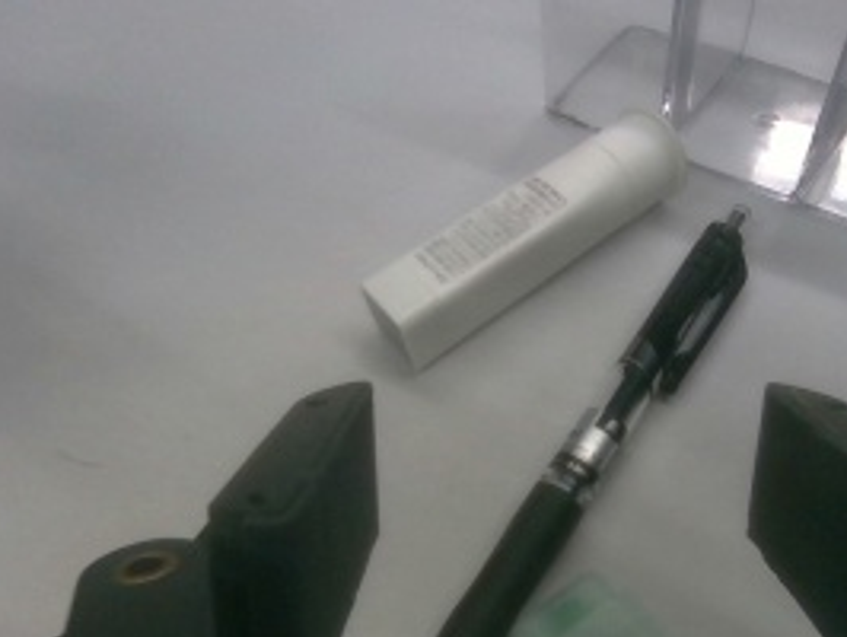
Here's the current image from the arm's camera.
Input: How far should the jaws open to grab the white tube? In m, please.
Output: 0.025
